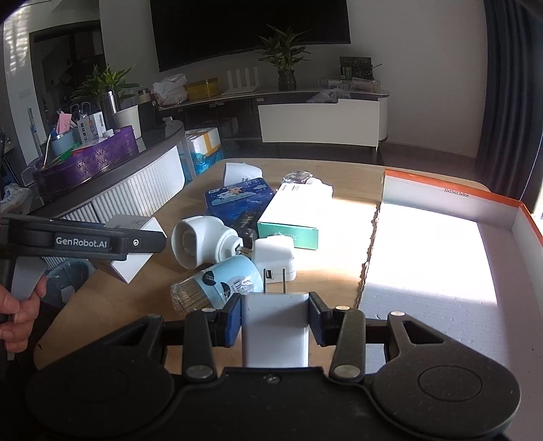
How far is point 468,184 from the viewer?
14.40 inches

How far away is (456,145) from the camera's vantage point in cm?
124.9

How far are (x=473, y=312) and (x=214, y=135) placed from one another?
56.63 inches

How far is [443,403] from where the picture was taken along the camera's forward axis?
1.43 inches

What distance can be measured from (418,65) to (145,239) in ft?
5.349

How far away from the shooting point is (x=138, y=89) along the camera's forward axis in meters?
1.625

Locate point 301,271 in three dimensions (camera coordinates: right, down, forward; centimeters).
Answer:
(2.8, 3.3, 25.0)

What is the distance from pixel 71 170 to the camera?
1.261 feet

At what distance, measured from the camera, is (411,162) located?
1.336 metres

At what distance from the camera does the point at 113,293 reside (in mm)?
247

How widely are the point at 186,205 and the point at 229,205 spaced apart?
0.114 metres

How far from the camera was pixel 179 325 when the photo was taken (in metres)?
0.085

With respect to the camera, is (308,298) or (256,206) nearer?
(308,298)

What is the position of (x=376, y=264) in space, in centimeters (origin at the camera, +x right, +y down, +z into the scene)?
(10.5, 2.7, 24.3)

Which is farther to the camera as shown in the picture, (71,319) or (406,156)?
(406,156)

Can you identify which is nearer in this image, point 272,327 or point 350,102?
point 272,327

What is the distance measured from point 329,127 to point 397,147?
0.629 m
